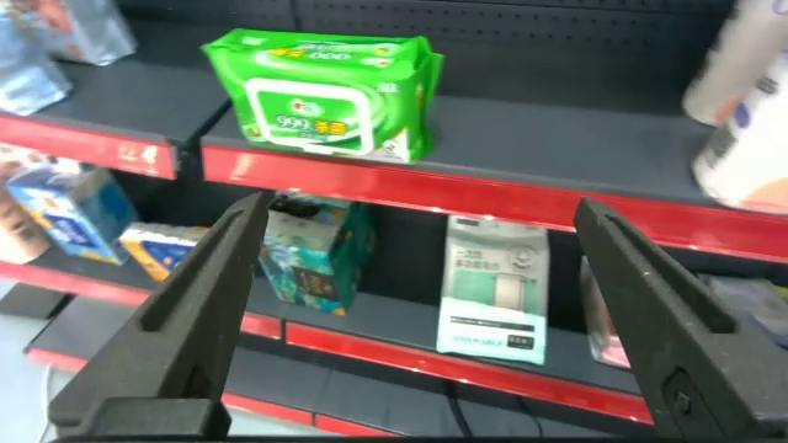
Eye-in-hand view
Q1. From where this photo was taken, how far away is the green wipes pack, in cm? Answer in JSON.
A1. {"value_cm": 33.1}

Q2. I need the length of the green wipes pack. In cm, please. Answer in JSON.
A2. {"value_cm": 17.8}

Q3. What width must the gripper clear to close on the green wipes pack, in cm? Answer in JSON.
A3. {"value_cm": 10.4}

